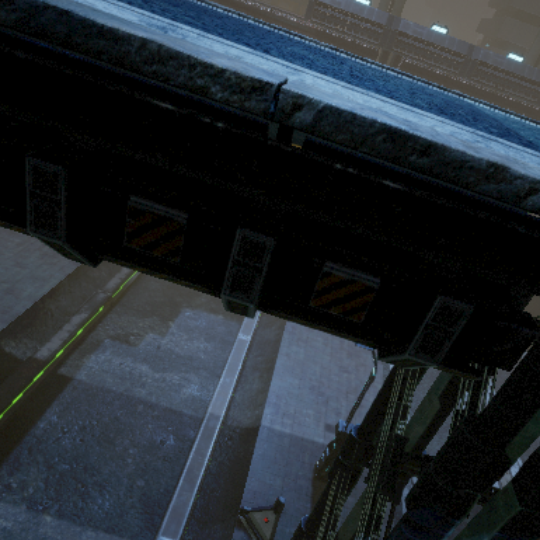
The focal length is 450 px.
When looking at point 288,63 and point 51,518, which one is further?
point 51,518

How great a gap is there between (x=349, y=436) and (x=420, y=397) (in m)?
13.4

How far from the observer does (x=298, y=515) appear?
1316 cm

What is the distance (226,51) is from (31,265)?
69.1 feet

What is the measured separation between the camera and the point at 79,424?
15.3 meters

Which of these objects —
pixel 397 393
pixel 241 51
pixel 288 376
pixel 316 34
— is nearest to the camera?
pixel 241 51

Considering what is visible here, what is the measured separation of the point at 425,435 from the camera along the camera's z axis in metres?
7.29

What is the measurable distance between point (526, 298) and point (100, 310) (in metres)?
18.3

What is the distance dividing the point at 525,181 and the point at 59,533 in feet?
48.2

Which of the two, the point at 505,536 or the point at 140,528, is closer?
the point at 505,536

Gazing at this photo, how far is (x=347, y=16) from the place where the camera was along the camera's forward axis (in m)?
32.6

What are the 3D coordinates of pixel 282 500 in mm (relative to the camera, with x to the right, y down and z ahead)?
(373, 6512, 12074)

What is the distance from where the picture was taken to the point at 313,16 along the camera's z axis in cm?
3303

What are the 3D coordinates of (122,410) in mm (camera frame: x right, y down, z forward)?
(-5344, 5196, 16293)

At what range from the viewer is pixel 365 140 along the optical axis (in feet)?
5.38

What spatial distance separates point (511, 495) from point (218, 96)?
4.80 meters

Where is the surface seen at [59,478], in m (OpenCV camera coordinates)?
(-6.39, 6.43, 13.50)

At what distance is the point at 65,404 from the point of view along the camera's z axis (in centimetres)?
1590

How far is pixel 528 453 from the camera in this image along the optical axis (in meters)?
18.2

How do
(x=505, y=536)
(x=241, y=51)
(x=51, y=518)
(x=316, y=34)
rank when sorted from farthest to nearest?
(x=316, y=34) > (x=51, y=518) > (x=505, y=536) > (x=241, y=51)

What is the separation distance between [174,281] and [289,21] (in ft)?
114

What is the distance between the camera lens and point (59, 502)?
1288cm

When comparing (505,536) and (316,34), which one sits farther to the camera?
(316,34)
